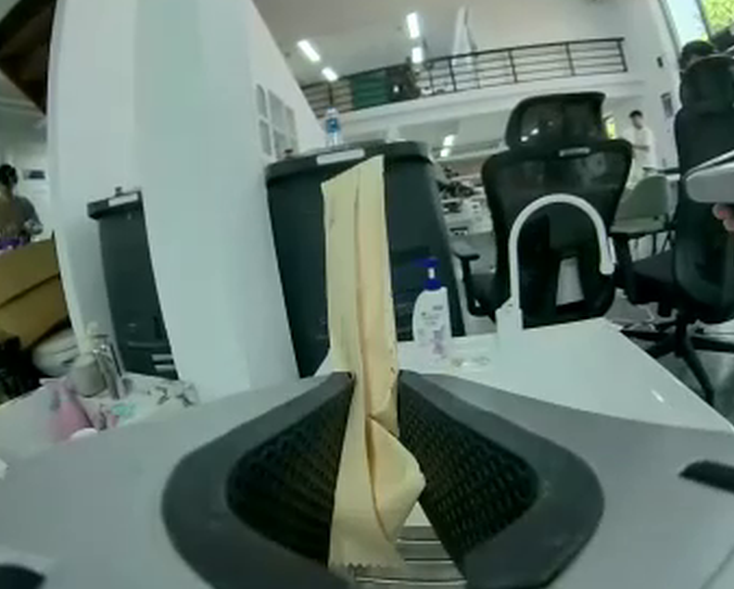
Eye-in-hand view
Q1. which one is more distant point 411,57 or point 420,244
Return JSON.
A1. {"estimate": "point 411,57"}

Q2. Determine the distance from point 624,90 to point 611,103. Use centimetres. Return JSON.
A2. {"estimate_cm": 40}

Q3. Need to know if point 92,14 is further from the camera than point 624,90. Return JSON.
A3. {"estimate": false}

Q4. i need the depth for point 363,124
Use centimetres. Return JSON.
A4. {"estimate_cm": 560}

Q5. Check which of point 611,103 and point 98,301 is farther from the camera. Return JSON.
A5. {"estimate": "point 611,103"}

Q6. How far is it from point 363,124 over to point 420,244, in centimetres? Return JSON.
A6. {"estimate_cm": 557}

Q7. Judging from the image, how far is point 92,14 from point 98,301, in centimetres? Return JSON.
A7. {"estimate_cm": 141}

